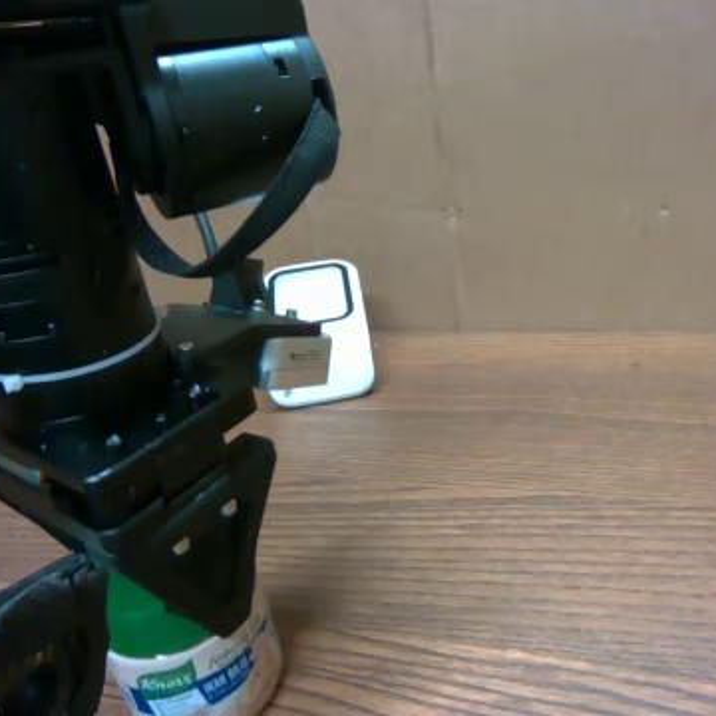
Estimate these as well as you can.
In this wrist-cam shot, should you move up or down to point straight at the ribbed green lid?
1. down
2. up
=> 1
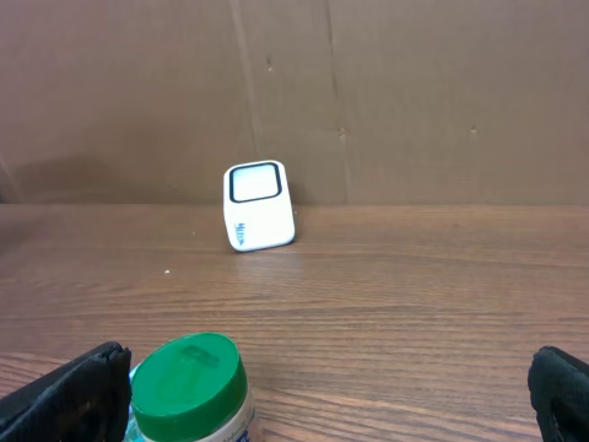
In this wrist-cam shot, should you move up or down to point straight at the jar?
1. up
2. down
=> 2
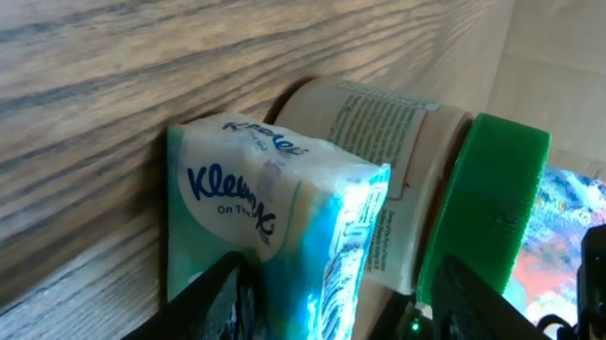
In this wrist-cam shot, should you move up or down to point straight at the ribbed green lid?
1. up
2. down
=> 1
